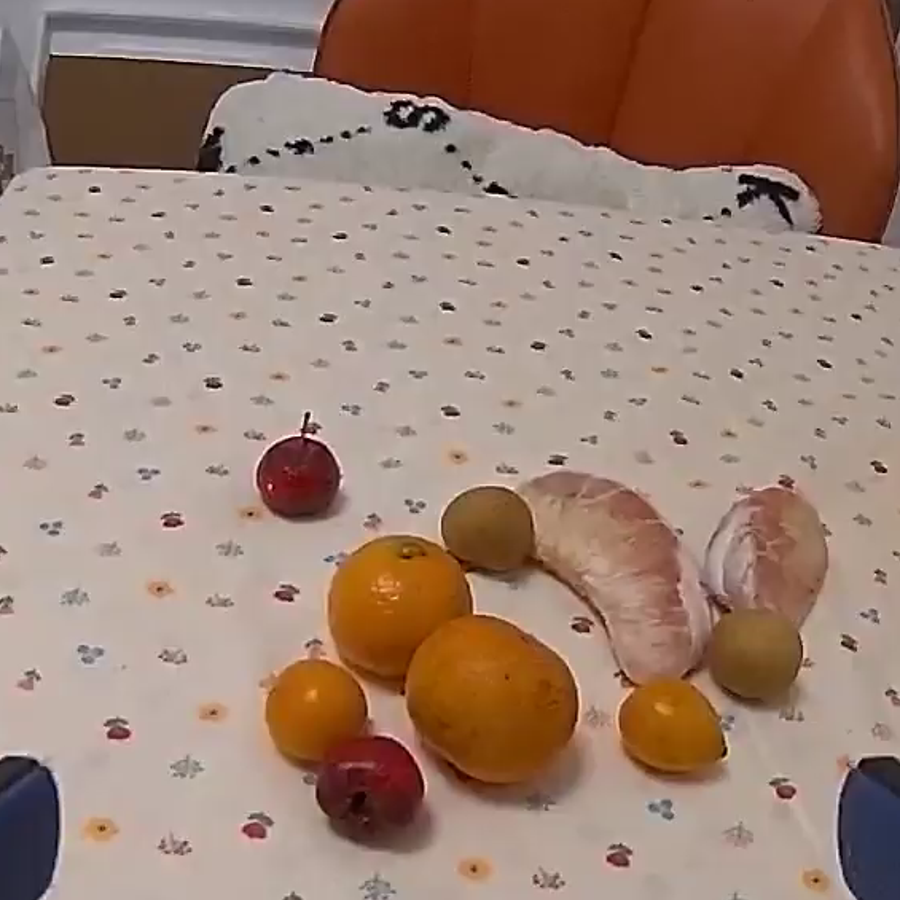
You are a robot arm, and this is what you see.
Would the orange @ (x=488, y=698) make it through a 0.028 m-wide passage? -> no
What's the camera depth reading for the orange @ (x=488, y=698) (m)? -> 0.281 m
